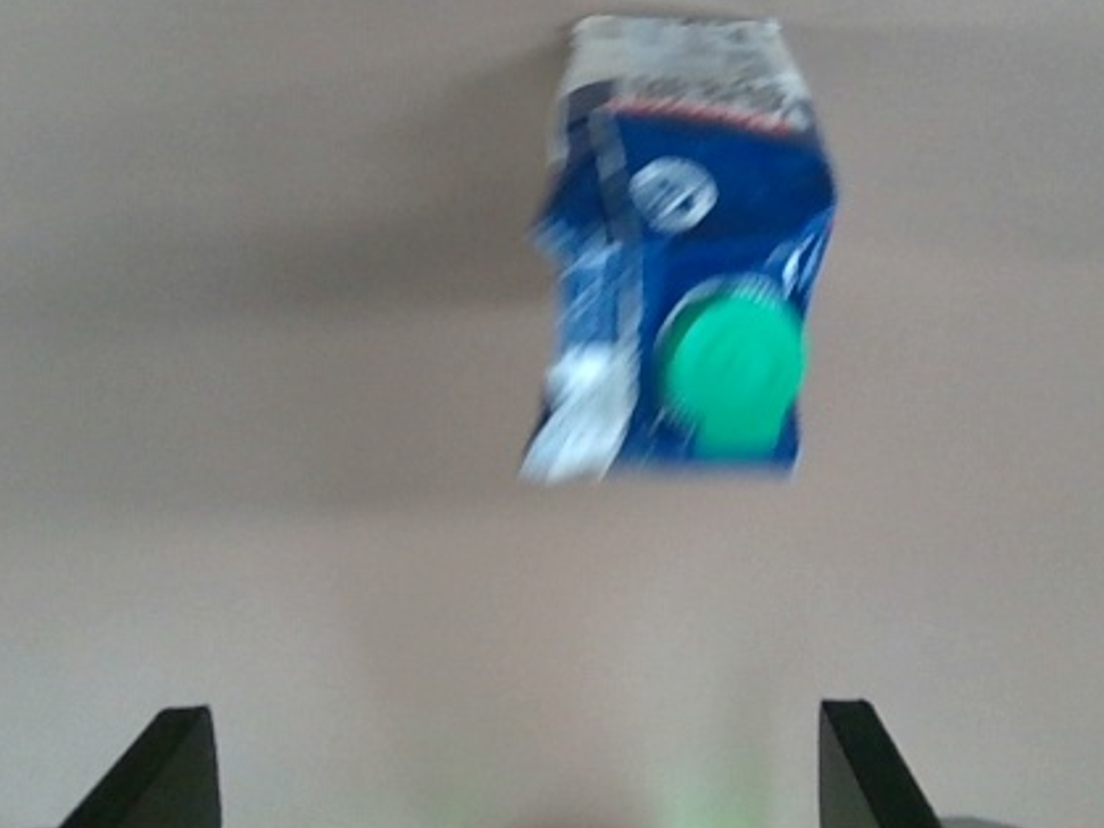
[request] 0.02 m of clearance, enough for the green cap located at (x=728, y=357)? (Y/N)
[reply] N
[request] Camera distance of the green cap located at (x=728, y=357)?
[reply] Close to 228 mm.
